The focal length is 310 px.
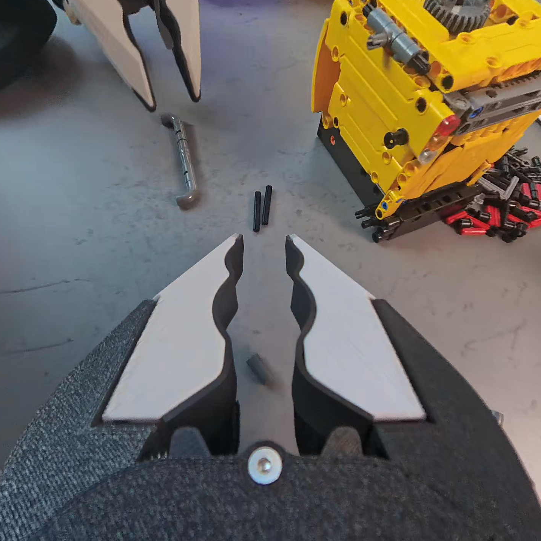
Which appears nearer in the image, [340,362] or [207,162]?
[340,362]

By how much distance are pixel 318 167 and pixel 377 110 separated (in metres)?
0.082

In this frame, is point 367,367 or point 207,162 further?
point 207,162

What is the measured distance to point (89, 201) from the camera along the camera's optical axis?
0.682 ft

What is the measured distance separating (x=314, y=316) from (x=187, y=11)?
0.677 ft

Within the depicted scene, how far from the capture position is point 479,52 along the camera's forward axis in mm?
124

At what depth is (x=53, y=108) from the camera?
0.242 m

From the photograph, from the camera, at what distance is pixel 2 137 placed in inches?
8.94

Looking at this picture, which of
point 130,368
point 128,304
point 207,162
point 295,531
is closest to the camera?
point 295,531

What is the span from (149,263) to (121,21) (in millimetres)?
138

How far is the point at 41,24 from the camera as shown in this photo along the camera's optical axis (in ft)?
0.838

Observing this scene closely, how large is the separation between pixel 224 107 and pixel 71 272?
0.173 m

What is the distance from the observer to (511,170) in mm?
233

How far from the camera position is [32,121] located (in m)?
0.235

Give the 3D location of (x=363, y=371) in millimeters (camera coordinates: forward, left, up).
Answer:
(73, -22, -24)

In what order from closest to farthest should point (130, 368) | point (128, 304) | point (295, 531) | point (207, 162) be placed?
point (295, 531) → point (130, 368) → point (128, 304) → point (207, 162)

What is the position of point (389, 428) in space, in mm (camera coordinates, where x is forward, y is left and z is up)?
(61, -24, -32)

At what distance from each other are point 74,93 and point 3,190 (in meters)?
0.102

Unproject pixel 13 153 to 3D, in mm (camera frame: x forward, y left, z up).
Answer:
(221, 188, 85)

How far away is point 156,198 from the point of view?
21.2 centimetres

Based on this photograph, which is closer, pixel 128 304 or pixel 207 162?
pixel 128 304

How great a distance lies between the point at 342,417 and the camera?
0.067 meters

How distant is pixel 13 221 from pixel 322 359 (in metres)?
0.225
